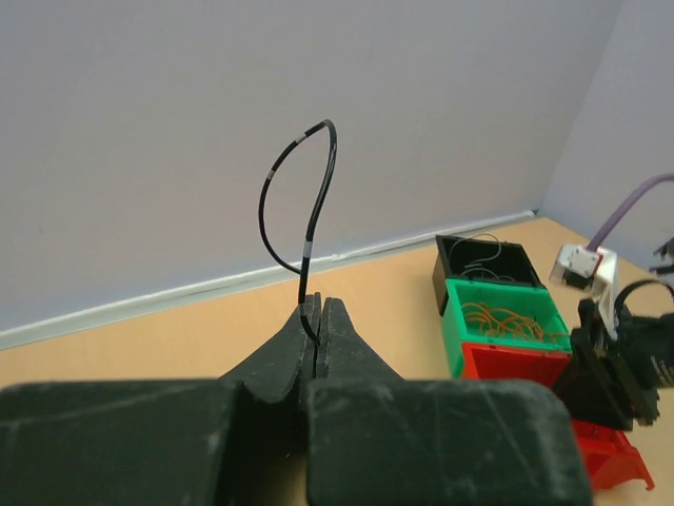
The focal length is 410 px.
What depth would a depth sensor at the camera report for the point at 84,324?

54.9 centimeters

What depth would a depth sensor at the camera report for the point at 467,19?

59.9 centimeters

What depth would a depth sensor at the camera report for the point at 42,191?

46.3 centimeters

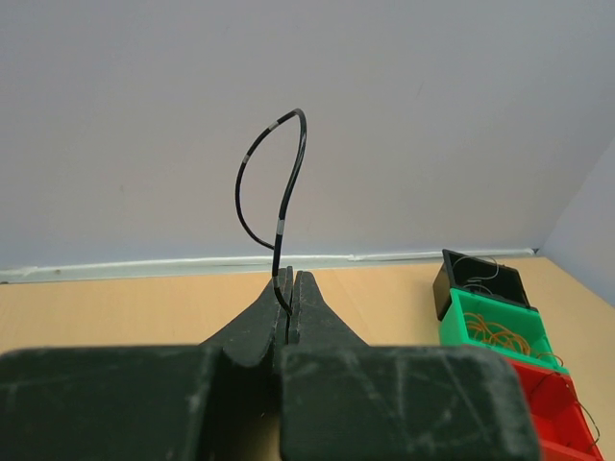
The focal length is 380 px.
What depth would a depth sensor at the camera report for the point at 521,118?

70.2 centimeters

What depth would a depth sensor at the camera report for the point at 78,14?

40.6 centimeters

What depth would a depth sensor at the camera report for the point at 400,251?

80.5 centimeters

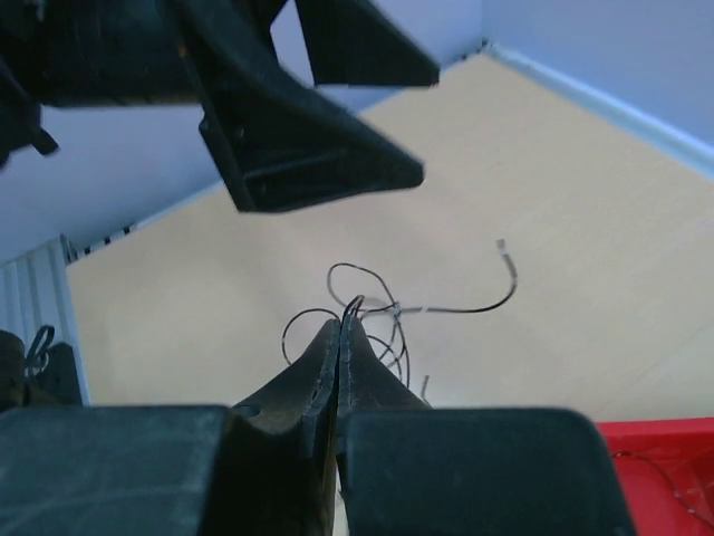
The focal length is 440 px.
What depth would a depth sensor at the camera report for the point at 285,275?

51.1 centimeters

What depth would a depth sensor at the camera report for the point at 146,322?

50.3 centimeters

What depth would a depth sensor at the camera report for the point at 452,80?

68.5 centimeters

